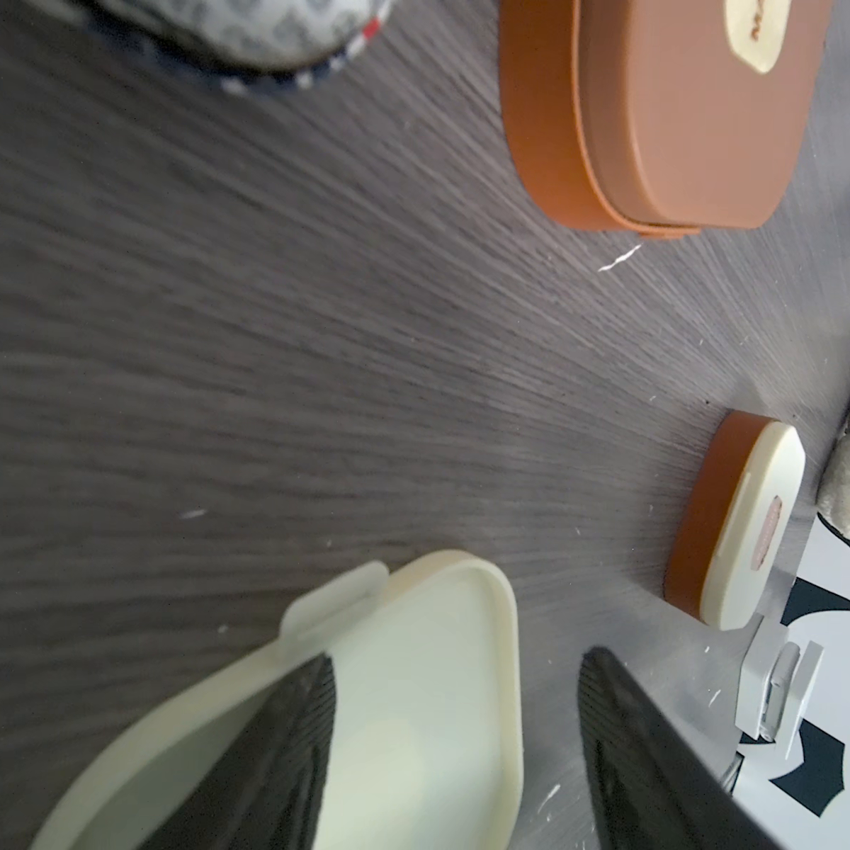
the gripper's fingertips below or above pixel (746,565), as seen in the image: Below
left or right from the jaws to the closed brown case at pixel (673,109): Right
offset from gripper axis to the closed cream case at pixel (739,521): 14.1 cm to the right and 5.9 cm down
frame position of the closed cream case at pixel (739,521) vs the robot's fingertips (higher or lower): Higher
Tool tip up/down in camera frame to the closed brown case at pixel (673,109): Up
